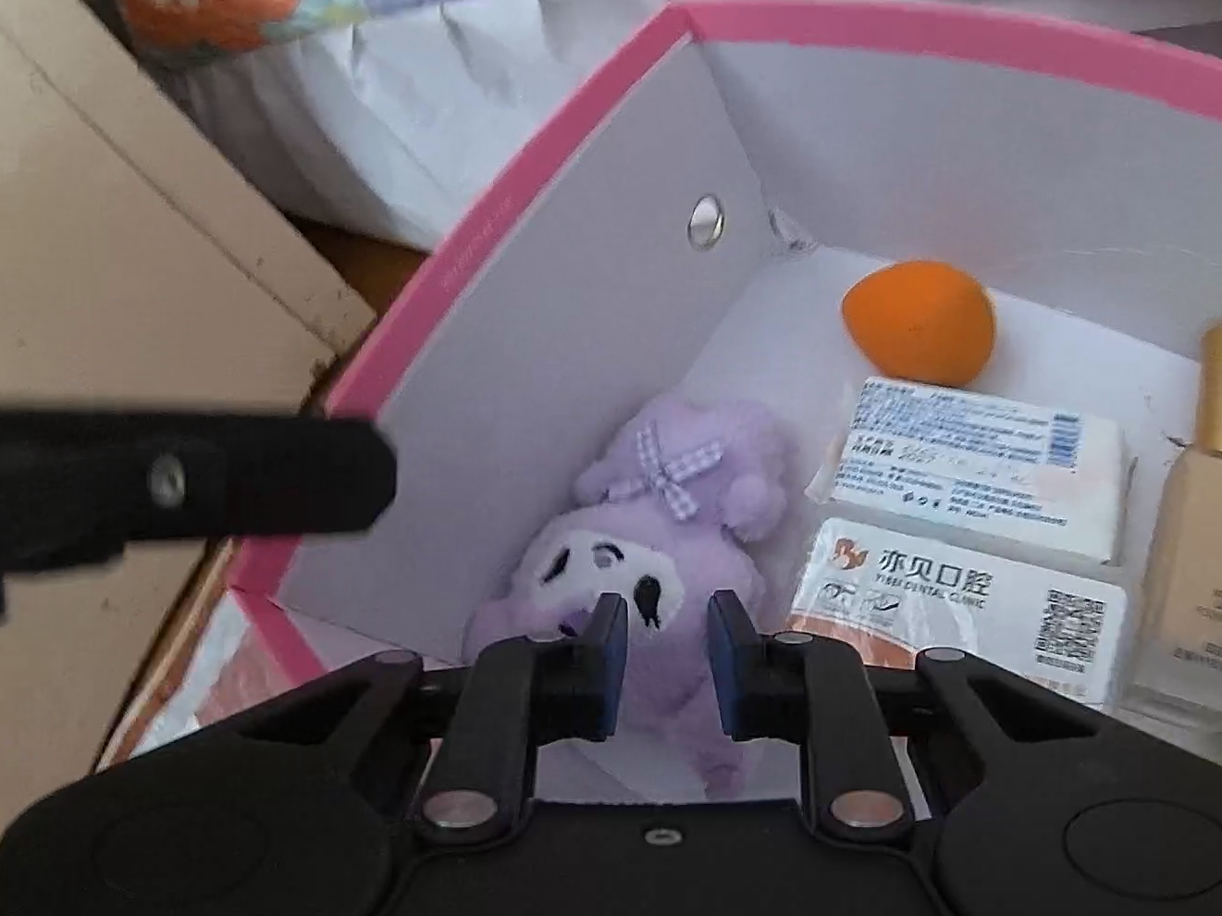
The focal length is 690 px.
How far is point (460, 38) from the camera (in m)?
0.242
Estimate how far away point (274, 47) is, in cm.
26.6
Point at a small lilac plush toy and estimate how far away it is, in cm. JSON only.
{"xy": [714, 462], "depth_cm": 18.6}
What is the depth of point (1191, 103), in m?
0.103
